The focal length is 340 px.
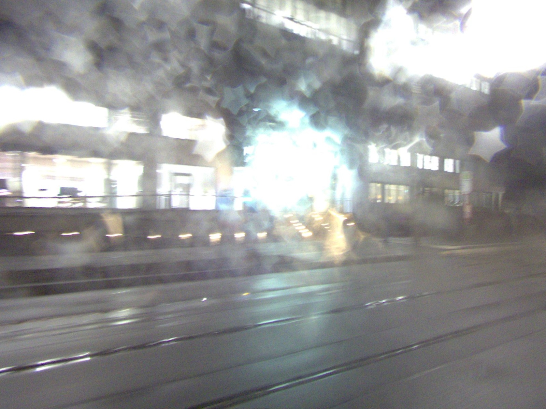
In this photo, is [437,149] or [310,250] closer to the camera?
[310,250]

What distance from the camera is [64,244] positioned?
36.1 feet

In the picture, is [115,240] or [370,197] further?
[370,197]

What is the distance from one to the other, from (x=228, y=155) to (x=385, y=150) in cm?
1547

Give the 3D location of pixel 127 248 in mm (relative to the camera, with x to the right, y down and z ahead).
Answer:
(-5122, 1507, 11683)

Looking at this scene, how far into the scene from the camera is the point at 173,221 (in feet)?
54.3

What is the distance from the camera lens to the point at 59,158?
17614 millimetres

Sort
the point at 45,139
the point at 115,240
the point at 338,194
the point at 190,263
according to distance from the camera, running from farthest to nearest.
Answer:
the point at 338,194
the point at 45,139
the point at 115,240
the point at 190,263

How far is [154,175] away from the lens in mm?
20110

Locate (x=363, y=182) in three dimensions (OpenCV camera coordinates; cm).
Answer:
(788, -185, 2953)

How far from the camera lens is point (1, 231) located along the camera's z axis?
11.4 meters

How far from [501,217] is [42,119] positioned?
31.4m

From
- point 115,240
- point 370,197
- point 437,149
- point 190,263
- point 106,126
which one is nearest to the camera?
point 190,263

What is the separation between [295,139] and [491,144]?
2862cm

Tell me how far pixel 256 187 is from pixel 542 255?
13947 mm

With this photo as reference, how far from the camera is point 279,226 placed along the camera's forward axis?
59.9 ft

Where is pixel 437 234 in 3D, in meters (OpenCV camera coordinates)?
(10.57, 1.87, 21.93)

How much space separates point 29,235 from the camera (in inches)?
441

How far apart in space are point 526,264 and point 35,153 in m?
21.4

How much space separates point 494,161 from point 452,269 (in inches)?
1551

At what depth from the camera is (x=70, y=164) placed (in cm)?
1778

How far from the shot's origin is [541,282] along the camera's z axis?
762 cm
